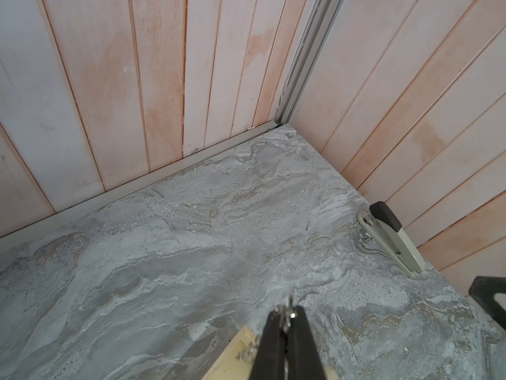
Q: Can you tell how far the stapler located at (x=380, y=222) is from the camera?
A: The distance between the lens and the stapler located at (x=380, y=222) is 0.484 m.
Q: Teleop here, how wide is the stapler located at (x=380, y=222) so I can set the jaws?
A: To grasp the stapler located at (x=380, y=222), the gripper must open about 0.056 m.
